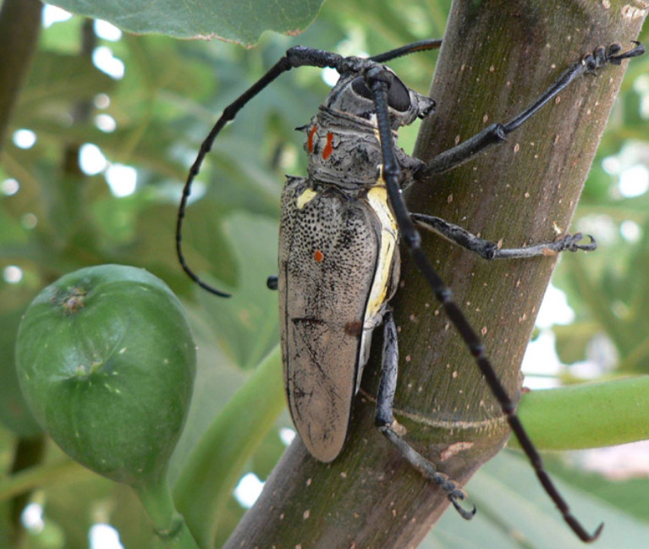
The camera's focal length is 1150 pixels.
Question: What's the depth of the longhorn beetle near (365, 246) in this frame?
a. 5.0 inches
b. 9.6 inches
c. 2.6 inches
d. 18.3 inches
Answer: a

